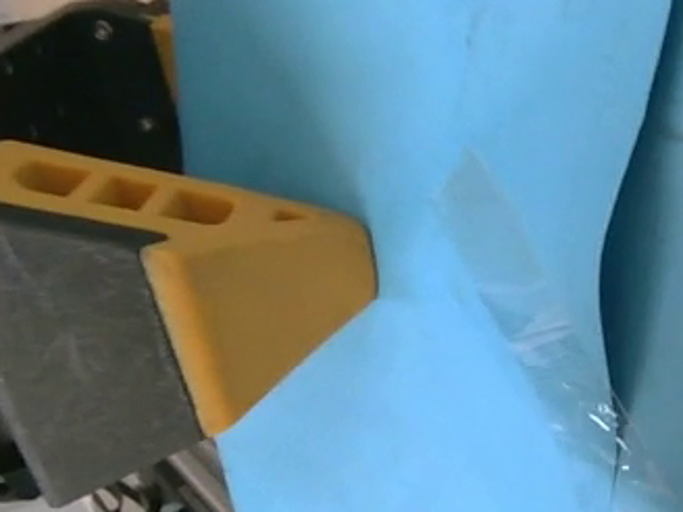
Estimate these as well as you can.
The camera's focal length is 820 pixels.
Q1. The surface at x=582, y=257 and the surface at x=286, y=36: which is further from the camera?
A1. the surface at x=286, y=36

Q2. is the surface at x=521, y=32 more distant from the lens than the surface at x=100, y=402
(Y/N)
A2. N

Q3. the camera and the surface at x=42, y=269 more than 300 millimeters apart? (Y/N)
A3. N

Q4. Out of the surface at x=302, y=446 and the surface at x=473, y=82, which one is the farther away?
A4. the surface at x=302, y=446

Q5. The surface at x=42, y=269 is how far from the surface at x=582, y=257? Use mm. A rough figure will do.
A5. 76 millimeters

